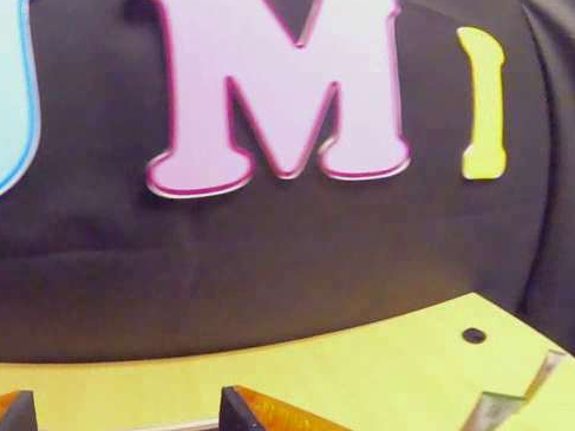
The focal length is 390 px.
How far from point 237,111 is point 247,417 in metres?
0.356

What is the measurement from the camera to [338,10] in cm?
42.0

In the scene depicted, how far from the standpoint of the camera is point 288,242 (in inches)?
20.54

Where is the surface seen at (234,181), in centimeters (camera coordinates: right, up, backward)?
(-6.1, 4.5, -43.9)

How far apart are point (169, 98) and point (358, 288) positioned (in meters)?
0.445

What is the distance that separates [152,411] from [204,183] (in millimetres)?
341

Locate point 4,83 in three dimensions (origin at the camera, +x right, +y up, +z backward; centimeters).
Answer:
(-26.5, 15.9, -27.5)

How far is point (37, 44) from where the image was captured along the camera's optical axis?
11.08 inches

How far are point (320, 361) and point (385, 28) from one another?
1.813ft

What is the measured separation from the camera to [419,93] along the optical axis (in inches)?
20.61

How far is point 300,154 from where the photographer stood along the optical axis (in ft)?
1.514

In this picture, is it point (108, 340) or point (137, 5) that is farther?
point (108, 340)

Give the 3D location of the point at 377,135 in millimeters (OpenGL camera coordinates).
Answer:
(132, 120, -508)

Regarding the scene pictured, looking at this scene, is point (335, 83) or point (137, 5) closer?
point (137, 5)

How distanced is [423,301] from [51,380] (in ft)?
2.233

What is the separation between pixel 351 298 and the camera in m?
0.622

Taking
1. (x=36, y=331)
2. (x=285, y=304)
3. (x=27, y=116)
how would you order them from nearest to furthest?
1. (x=27, y=116)
2. (x=36, y=331)
3. (x=285, y=304)

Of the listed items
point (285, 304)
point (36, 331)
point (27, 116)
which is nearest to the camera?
point (27, 116)

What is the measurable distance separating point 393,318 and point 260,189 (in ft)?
1.412

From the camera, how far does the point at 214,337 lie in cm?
53.5

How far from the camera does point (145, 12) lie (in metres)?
0.323

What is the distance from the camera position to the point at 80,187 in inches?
14.20
